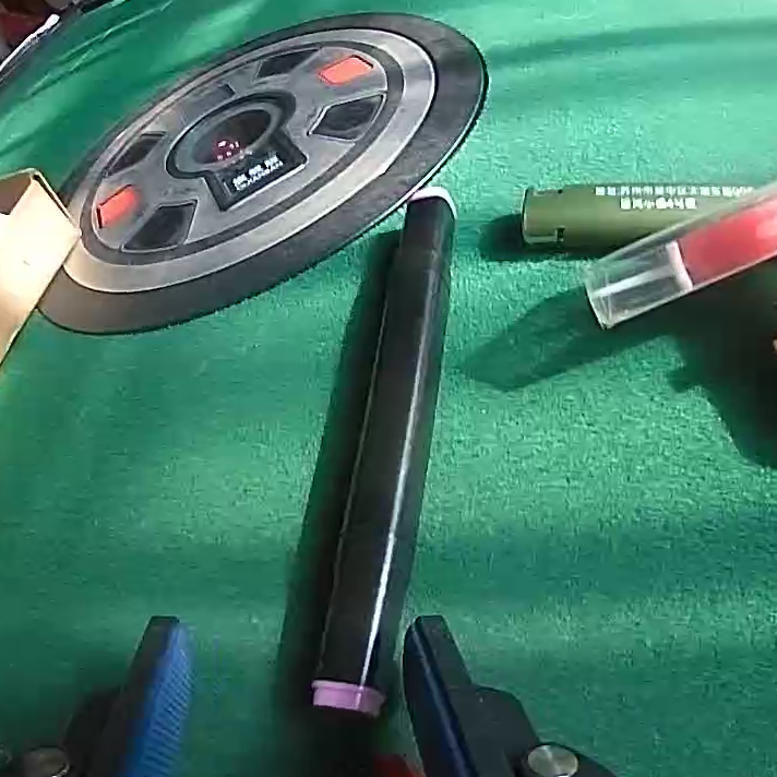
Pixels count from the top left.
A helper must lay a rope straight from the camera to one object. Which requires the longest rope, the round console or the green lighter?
the round console
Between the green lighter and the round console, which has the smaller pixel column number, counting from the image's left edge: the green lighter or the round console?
the round console
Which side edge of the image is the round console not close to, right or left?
right
